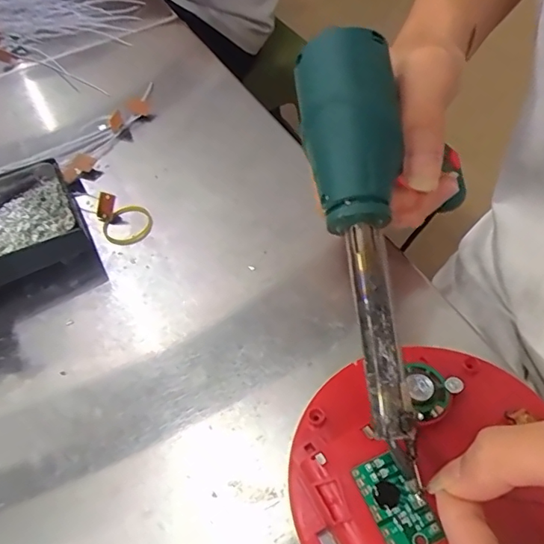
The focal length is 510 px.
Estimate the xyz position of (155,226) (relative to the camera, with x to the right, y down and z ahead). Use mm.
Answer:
(-75, -29, 329)

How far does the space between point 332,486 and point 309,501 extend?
0.02 metres

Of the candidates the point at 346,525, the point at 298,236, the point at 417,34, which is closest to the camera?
the point at 346,525

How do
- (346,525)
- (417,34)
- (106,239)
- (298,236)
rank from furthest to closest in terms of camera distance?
(298,236) > (106,239) > (417,34) > (346,525)

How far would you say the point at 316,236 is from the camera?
36.9cm

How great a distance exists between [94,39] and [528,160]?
38.3 cm

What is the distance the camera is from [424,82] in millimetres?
237

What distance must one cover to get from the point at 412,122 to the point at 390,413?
12.7 centimetres

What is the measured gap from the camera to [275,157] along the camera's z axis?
35.7 centimetres

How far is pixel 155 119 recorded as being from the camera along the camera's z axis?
15.63 inches

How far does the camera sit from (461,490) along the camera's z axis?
0.608 ft

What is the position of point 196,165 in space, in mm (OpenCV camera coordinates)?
(-54, -75, 363)

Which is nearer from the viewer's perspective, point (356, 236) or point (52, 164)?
point (356, 236)

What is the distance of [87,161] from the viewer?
367mm

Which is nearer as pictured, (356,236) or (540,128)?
(356,236)

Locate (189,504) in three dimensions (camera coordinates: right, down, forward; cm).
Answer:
(-7.6, 21.3, 47.2)

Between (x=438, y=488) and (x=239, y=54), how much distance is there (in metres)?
0.81

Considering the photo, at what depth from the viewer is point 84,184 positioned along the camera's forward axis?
1.170ft

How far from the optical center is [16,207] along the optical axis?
1.041ft

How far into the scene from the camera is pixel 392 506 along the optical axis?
199 mm

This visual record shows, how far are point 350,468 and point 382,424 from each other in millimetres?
31

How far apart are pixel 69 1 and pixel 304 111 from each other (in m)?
0.39

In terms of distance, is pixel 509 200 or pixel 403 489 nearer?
pixel 403 489
